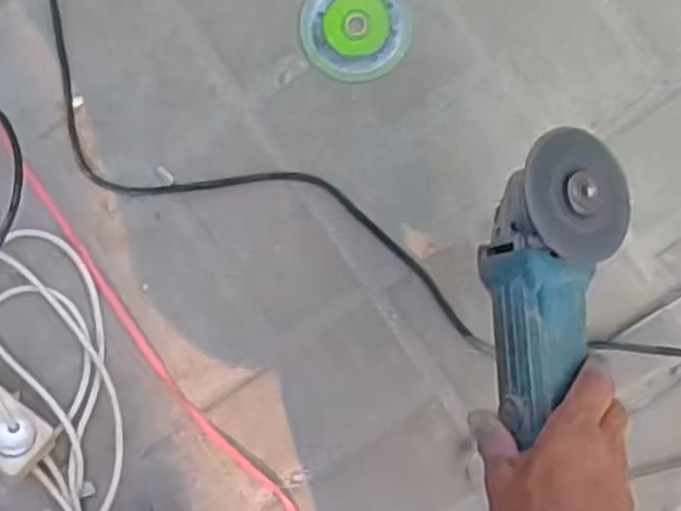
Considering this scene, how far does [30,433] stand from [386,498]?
1.085 feet

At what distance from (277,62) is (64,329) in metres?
0.33

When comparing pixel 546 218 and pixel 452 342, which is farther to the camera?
pixel 452 342

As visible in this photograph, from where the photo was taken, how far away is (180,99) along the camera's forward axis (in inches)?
28.72

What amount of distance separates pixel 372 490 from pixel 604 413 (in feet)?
0.91

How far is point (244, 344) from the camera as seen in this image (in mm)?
733

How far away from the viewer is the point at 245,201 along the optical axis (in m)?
0.72

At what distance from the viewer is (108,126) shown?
0.73 metres

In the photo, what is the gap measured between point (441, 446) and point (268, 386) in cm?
17.0

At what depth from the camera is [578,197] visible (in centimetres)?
52.3

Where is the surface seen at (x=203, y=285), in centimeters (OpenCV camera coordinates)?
(-13.3, 2.8, 73.4)

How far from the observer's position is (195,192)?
727mm

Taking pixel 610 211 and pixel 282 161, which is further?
pixel 282 161

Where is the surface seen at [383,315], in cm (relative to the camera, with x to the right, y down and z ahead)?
(4.0, 5.6, 71.7)

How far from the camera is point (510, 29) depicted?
70.0cm

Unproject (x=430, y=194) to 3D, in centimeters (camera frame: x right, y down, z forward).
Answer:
(8.3, -5.7, 71.3)

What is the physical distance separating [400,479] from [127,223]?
1.160 feet

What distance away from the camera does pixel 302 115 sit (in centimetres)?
71.2

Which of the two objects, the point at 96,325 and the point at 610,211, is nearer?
the point at 610,211

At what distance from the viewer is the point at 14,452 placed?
2.224ft

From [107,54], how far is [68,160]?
0.11 meters
